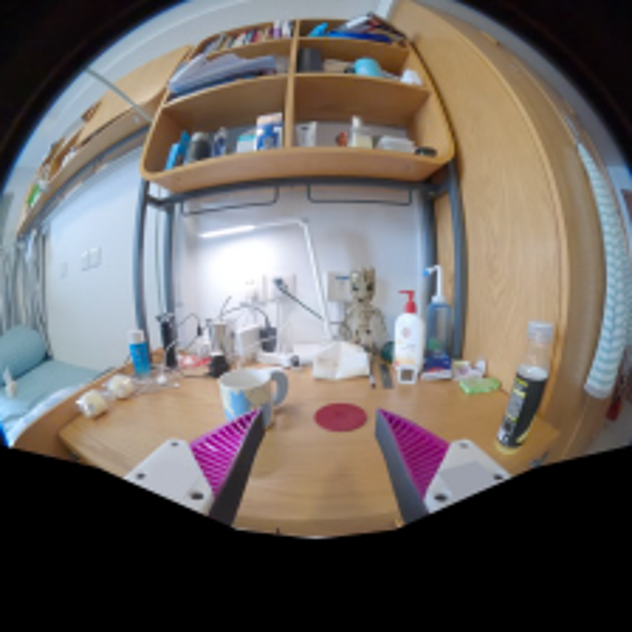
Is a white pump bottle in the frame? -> yes
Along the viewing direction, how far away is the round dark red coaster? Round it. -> Roughly 39 cm.
